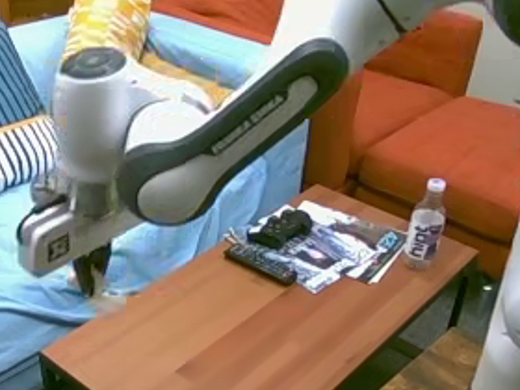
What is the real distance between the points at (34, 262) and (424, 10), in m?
0.491
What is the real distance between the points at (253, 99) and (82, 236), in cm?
30.7
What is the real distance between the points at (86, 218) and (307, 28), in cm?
34.5
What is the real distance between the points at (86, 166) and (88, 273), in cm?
19.1
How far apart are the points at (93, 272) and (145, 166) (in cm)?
28.2
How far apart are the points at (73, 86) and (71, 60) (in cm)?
3.8
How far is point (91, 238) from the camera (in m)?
0.906
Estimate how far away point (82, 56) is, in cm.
77.0
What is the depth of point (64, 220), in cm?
84.9
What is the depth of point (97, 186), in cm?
82.5
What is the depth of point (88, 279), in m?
0.964
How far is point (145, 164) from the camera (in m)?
0.714
